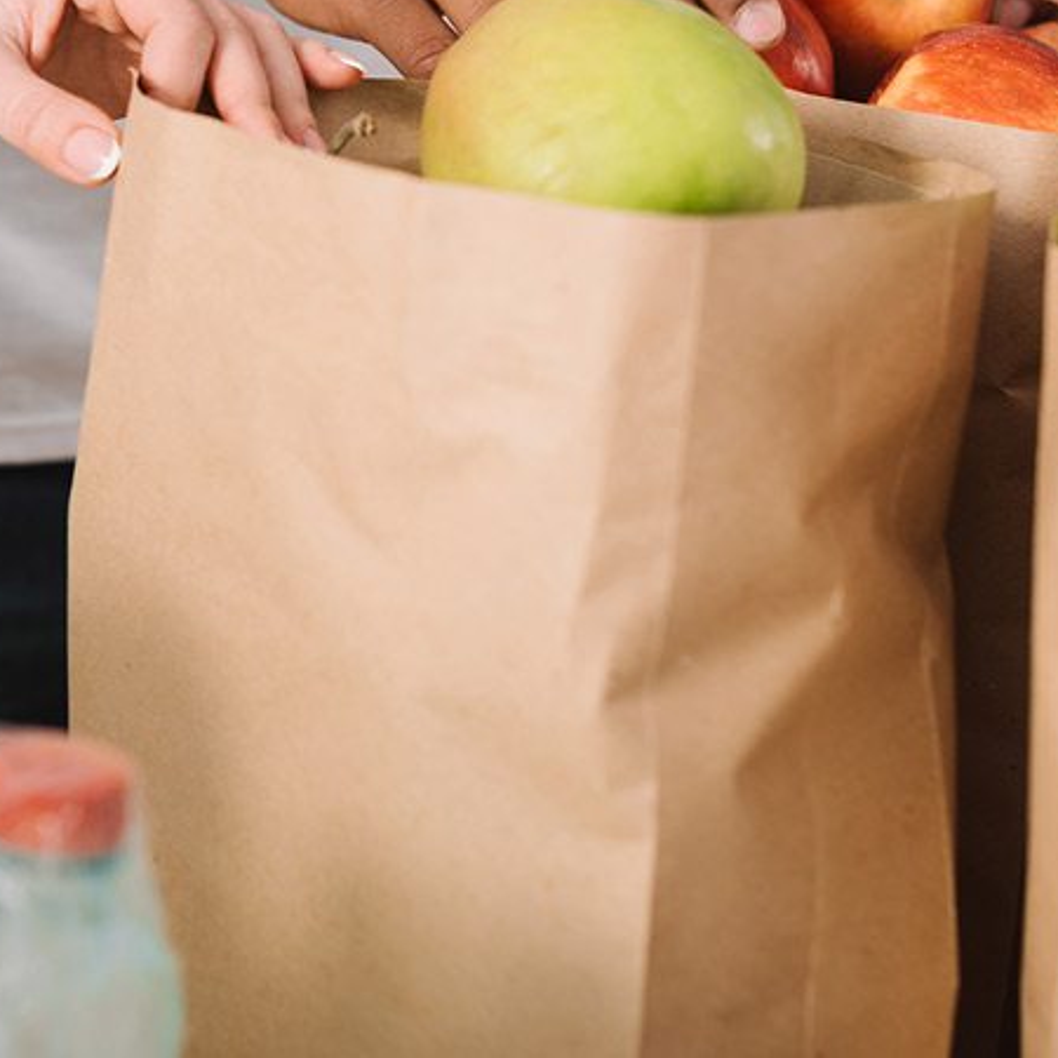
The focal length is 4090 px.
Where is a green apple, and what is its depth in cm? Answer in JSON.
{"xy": [612, 106], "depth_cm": 88.3}
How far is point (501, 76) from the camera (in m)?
0.905
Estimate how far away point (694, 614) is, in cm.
83.4
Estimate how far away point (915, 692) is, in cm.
87.5
